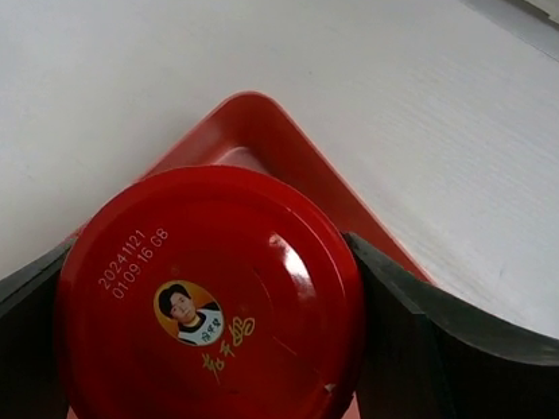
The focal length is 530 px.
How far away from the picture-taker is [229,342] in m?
0.105

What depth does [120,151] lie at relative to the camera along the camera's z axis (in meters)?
0.251

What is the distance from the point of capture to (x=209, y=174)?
4.38 inches

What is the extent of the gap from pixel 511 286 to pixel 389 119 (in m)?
0.097

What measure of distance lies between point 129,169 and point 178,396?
0.542ft

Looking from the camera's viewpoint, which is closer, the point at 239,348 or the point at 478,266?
the point at 239,348

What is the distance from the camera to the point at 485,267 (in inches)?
10.27

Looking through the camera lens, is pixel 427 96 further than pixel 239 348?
Yes

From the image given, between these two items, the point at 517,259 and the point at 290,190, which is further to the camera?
the point at 517,259

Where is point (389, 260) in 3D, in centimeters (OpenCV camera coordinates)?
(2.5, 1.1, 12.3)

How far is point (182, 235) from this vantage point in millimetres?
106

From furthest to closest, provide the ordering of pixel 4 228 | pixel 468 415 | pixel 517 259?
pixel 517 259 → pixel 4 228 → pixel 468 415

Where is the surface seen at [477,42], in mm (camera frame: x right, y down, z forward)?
(101, -86, 277)

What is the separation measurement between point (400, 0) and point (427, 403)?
239 millimetres

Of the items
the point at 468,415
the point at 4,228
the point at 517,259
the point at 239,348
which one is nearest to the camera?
the point at 468,415

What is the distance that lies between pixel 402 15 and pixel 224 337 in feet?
0.735

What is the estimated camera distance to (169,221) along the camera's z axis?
0.349ft

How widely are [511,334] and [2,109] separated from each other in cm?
24.7

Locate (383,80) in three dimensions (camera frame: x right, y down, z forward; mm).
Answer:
(52, -65, 269)

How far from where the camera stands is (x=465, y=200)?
26.5cm

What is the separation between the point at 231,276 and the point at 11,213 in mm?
180

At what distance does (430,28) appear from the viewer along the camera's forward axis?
27.6cm

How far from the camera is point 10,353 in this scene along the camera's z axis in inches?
3.60
